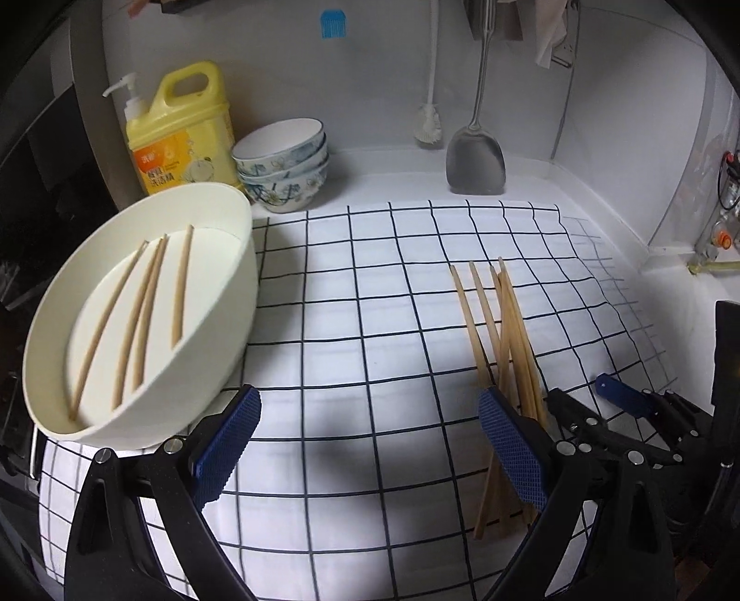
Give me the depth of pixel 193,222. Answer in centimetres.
28.3

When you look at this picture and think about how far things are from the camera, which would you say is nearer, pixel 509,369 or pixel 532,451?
pixel 532,451

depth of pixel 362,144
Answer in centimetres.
38.1

